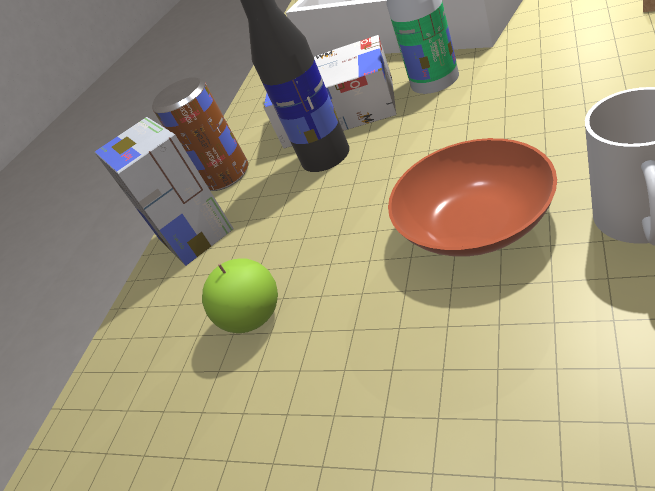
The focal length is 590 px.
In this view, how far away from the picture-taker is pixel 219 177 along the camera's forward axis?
2.306 ft

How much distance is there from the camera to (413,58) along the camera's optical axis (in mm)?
683

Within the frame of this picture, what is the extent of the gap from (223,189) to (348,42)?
0.298 m

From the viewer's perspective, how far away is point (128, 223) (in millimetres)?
2504

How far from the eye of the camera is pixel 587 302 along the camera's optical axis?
431 mm

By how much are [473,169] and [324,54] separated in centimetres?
28.8

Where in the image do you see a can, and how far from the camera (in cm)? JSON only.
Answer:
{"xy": [201, 132], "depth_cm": 66.4}

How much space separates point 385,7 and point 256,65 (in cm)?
26.1

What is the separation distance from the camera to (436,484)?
1.235ft

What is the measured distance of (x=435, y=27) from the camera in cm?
65.7

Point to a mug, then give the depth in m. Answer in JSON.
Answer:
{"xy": [641, 163], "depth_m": 0.400}

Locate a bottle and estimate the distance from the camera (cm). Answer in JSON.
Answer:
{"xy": [420, 24], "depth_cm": 65.1}

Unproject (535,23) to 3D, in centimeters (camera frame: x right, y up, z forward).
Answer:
(26.0, 27.8, 73.9)

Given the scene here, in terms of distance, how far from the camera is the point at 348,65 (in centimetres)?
69.7

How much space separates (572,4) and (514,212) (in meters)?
0.384

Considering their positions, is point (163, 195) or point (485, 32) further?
point (485, 32)

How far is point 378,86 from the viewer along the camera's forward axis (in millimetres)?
675

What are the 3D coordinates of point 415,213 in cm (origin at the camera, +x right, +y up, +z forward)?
(8.0, 2.9, 54.2)
